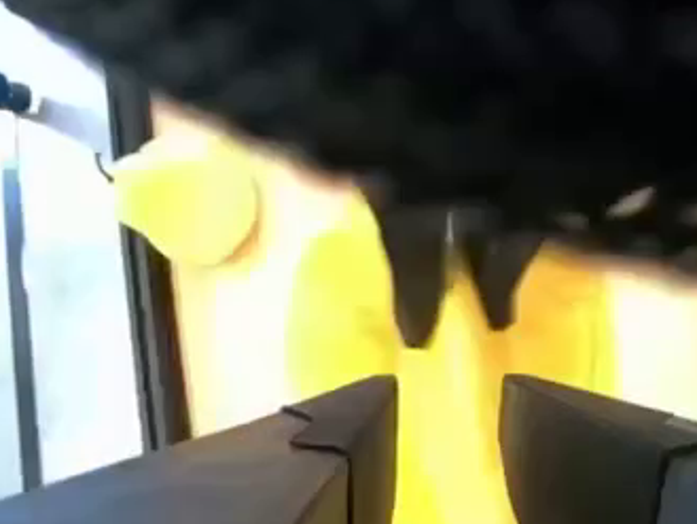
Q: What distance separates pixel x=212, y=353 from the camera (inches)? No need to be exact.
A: The distance from the camera to pixel x=212, y=353 is 16 inches.
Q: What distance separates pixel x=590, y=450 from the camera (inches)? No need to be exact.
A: The distance from the camera to pixel x=590, y=450 is 3 inches.
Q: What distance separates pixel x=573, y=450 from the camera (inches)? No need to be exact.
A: The distance from the camera to pixel x=573, y=450 is 3 inches.
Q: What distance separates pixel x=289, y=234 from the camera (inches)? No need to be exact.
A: The distance from the camera to pixel x=289, y=234 is 15 inches.
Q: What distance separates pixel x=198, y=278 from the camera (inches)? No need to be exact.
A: The distance from the camera to pixel x=198, y=278 is 16 inches.
